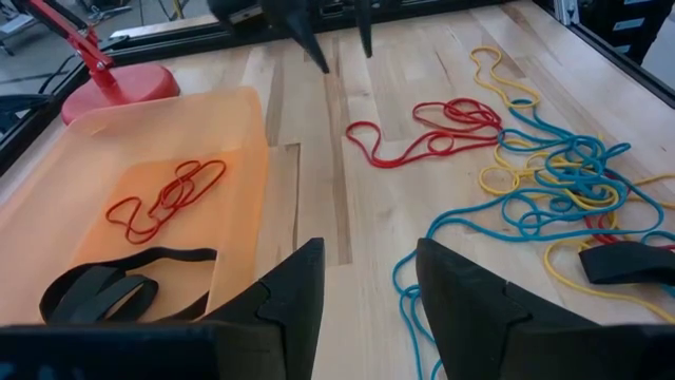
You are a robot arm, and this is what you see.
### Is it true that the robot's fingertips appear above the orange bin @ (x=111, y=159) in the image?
No.

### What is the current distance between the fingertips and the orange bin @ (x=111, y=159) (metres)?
0.367m.

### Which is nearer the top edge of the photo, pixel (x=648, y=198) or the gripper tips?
Pixel (x=648, y=198).

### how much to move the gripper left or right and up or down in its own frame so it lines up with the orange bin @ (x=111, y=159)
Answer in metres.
Left by 0.258m and down by 0.035m.

